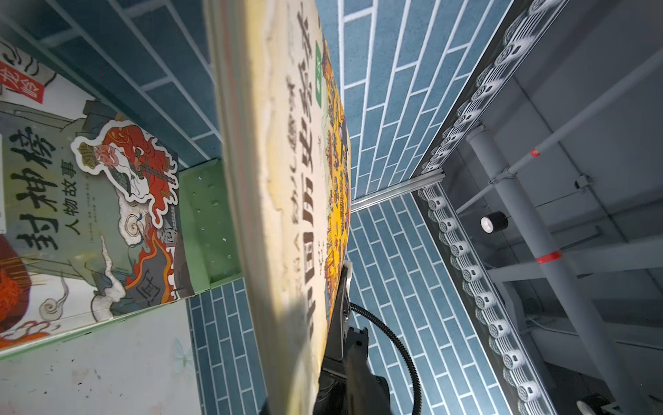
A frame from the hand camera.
The camera is separated from the surface at [163, 354] by 60 centimetres.
The vector from the surface at [360, 80] to the surface at [182, 39] has a length of 24 centimetres.
The estimated depth of the surface at [120, 378] from the camera is 48 centimetres.
Looking at the surface at [182, 39] and the surface at [388, 39], what sits nearer the lens is the surface at [182, 39].
In the depth comparison of the surface at [360, 80] and the surface at [94, 89], the closer one is the surface at [94, 89].
The distance separating the surface at [94, 89] and the surface at [431, 141] is roughly 65 centimetres.
The scene depth at the surface at [431, 141] is 62 centimetres.
